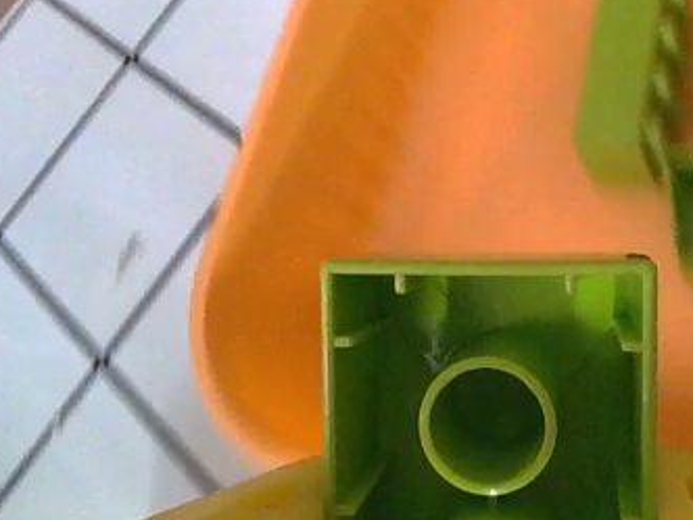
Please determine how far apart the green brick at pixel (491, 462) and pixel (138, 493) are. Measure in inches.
Just about 9.7 in.
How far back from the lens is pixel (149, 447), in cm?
It's 31.1 cm away.
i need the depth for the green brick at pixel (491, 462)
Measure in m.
The camera is 0.082 m from the green brick at pixel (491, 462).
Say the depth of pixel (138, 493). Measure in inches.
That's 12.0 in.
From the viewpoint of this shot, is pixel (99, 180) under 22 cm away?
No
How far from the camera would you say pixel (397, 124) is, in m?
0.285 m from the camera.
